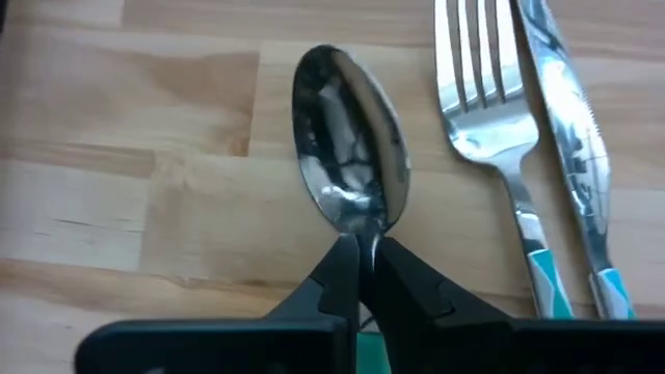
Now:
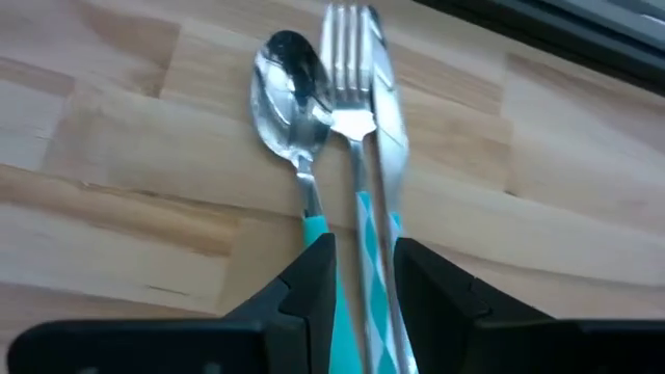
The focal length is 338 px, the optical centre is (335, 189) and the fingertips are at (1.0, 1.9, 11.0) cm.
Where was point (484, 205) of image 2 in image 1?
out of view
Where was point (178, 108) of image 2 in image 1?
[272, 164]
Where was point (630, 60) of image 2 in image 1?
out of view
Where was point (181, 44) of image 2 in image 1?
[262, 78]
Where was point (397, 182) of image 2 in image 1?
[601, 216]
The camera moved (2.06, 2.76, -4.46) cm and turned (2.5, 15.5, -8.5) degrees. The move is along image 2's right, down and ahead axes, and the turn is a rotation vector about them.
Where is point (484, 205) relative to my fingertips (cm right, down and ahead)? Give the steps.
Match in image 1: out of view, so can't triangulate
Estimated depth ≈ 18.3 cm
Right of the camera = (x − centre x) × depth ÷ focal length = (484 − 335) × 18.3 ÷ 338 = 8.1 cm
Down from the camera = (y − centre y) × depth ÷ focal length = (205 − 189) × 18.3 ÷ 338 = 0.9 cm
From the fingertips = (right, down, depth) − fingertips = (8.1, 0.9, 18.3) − (1.0, 1.9, 11.0) = (7.1, -1.0, 7.3) cm
Between the fingers? no
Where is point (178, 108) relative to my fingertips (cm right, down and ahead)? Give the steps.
Match in image 1: (272, 164)
Lens distortion: small
Without the rotation = (272, 164) rotated by (-2.5, -15.5, 8.5) degrees = (174, 160)
Shift in y = 160 − 108 = 52 px
Pixels from centre = 160 − 189 = -29 px
Depth = (focal length × move down − pixels from centre × move ahead) ÷ shift = (338 × 2.76 − (-29) × (-4.46)) ÷ 52 = (932.88 − 129.34) ÷ 52 = 803.54 ÷ 52 = 15.5 cm
Right of the camera = (x − centre x) × depth ÷ focal length = (178 − 335) × 15.5 ÷ 338 = -7.2 cm
Down from the camera = (y − centre y) × depth ÷ focal length = (108 − 189) × 15.5 ÷ 338 = -3.7 cm
From the fingertips = (right, down, depth) − fingertips = (-7.2, -3.7, 15.5) − (1.0, 1.9, 11.0) = (-8.2, -5.6, 4.5) cm
Between the fingers? no
